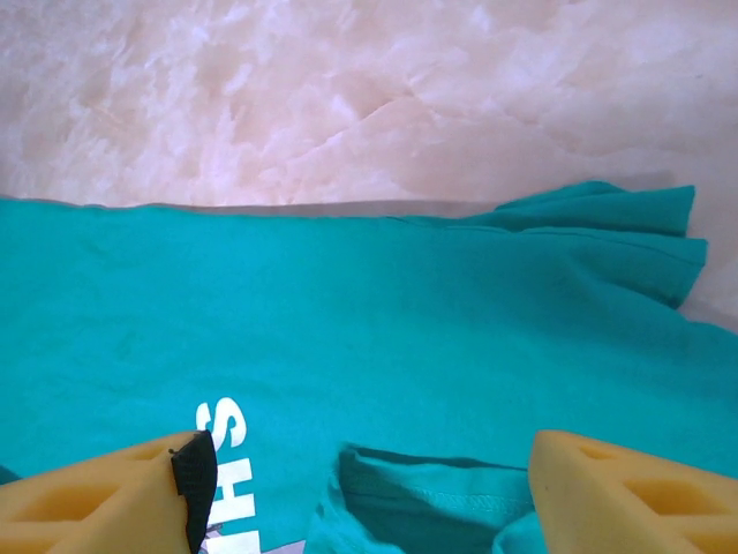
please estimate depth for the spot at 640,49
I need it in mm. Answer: That's 196 millimetres.
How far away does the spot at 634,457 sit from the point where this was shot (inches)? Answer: That's 3.0 inches.
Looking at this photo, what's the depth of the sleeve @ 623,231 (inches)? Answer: The sleeve @ 623,231 sits about 7.0 inches away.
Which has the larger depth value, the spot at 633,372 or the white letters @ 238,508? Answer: The white letters @ 238,508, I'd say.
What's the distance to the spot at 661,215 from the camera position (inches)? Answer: 6.8 inches.
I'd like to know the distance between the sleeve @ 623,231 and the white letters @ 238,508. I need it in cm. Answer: I get 21.7 centimetres.
